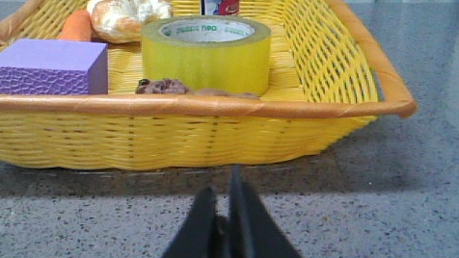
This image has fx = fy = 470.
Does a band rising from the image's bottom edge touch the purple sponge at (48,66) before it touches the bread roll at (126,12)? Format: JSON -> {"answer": "yes"}
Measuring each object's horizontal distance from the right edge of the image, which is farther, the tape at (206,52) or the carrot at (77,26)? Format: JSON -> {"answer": "the carrot"}
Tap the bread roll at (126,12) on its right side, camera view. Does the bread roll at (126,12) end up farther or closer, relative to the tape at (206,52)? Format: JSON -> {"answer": "farther"}
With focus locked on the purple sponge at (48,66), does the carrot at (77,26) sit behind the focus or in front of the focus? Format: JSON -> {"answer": "behind the focus"}
